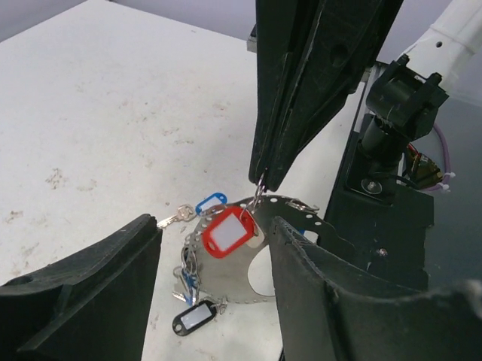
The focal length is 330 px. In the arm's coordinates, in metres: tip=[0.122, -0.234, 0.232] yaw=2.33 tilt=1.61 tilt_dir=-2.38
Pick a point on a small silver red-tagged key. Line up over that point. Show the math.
Small silver red-tagged key: pixel (228, 232)
Where the gripper would land: (196, 353)
Gap right in the image ≈ 0.012 m
Gap up in the image ≈ 0.018 m
Image right, in the arm's axes = (cos(yaw), sin(yaw)) = (cos(2.33), sin(2.33)) = (-0.688, 0.725)
Image up, in the arm's axes = (-sin(yaw), cos(yaw)) = (-0.725, -0.688)
Move = gap right × image right + gap up × image up = 0.012 × (-0.688, 0.725) + 0.018 × (-0.725, -0.688) = (-0.021, -0.004) m
Goal = tip + move = (0.122, -0.234) + (-0.021, -0.004) = (0.101, -0.238) m
Distance to move = √((-0.021)² + (-0.004)²) = 0.021 m
Lined up before moving (within 0.02 m)? 0.021 ≥ 0.02, so no
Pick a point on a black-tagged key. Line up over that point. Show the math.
Black-tagged key: pixel (199, 313)
Where the gripper would land: (196, 353)
Gap right in the image ≈ 0.001 m
Gap up in the image ≈ 0.038 m
Image right, in the arm's axes = (cos(yaw), sin(yaw)) = (cos(2.33), sin(2.33)) = (-0.688, 0.725)
Image up, in the arm's axes = (-sin(yaw), cos(yaw)) = (-0.725, -0.688)
Move = gap right × image right + gap up × image up = 0.001 × (-0.688, 0.725) + 0.038 × (-0.725, -0.688) = (-0.028, -0.025) m
Goal = tip + move = (0.122, -0.234) + (-0.028, -0.025) = (0.094, -0.259) m
Distance to move = √((-0.028)² + (-0.025)²) = 0.038 m
Lined up before moving (within 0.02 m)? 0.038 ≥ 0.02, so no
